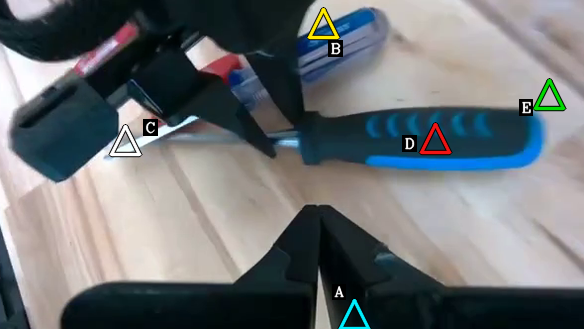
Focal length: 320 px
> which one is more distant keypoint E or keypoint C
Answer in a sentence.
Comparing keypoint C and keypoint E, the more distant object is keypoint C.
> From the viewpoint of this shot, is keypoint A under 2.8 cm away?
no
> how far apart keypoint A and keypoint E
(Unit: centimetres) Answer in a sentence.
Between keypoint A and keypoint E, the distance is 20 cm.
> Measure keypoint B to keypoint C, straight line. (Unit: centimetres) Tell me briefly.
Straight-line distance, keypoint B to keypoint C: 17 cm.
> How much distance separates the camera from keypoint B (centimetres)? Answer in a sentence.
Keypoint B appears at a camera distance of 23 cm.
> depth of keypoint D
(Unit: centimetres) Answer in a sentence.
Keypoint D has a depth from the camera of 17 cm.
